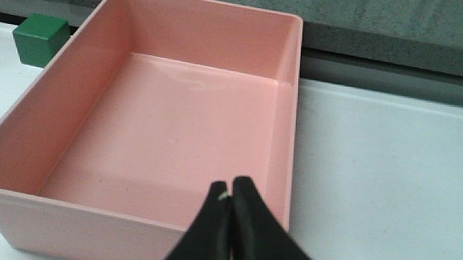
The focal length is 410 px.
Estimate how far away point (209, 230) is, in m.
0.085
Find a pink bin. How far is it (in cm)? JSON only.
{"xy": [167, 98], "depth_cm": 51.7}
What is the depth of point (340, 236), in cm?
40.6
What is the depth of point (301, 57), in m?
0.571
